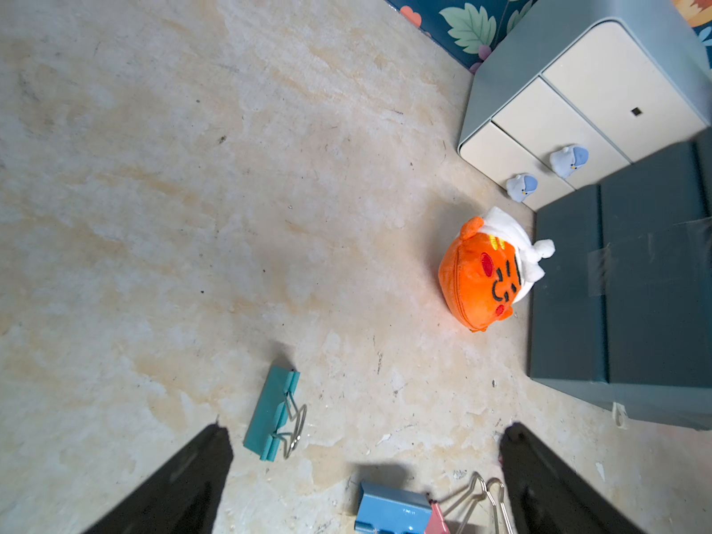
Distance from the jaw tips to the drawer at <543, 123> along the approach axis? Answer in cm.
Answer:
26.2
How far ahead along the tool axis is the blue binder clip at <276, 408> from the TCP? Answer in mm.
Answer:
73
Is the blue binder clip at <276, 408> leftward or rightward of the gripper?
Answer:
left
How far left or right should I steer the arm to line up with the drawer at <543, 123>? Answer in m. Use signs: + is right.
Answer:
+0.170
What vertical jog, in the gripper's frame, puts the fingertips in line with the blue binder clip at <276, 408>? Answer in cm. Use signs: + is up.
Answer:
-7.6
